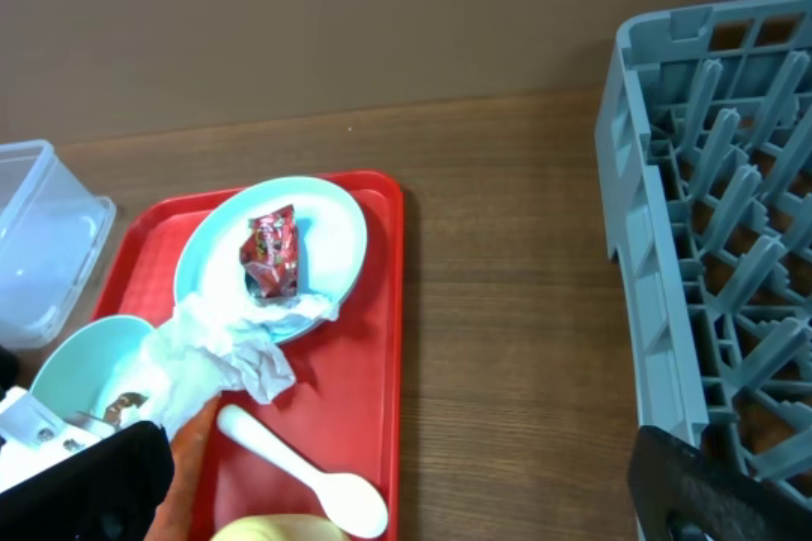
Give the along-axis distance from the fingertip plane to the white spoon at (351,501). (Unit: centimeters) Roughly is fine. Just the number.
15

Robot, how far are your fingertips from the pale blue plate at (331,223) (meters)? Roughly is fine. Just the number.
0.37

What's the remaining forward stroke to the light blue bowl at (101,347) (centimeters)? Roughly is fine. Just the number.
28

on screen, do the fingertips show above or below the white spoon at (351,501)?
above

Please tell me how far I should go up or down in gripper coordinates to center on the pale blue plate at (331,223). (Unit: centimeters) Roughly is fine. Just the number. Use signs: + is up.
-8

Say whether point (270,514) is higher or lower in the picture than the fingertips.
lower

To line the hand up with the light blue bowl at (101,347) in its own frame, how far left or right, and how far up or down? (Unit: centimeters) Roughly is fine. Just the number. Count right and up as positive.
-26, -17

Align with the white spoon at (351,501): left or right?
left

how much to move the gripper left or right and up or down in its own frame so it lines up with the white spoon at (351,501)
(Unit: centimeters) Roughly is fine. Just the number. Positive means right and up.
-3, -20

